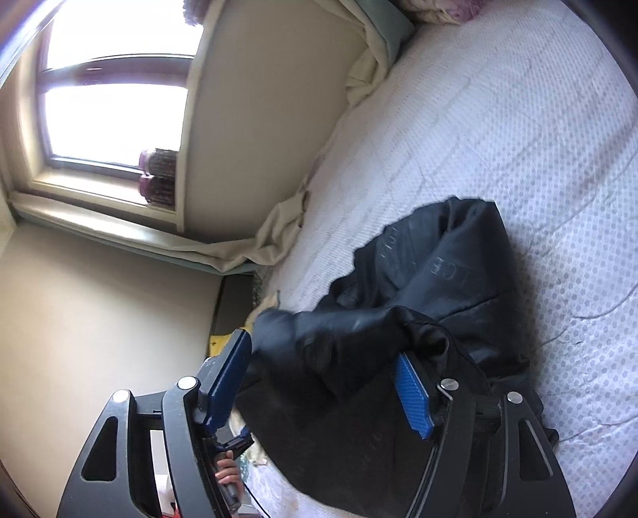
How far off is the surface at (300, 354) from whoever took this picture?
10.5 centimeters.
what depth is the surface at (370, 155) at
46.0 centimeters.
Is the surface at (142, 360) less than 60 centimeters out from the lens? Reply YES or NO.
NO.
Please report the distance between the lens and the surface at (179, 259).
108.1 centimeters.
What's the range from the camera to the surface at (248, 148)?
79.9 centimeters.
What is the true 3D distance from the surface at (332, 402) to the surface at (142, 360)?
128.6 centimeters.
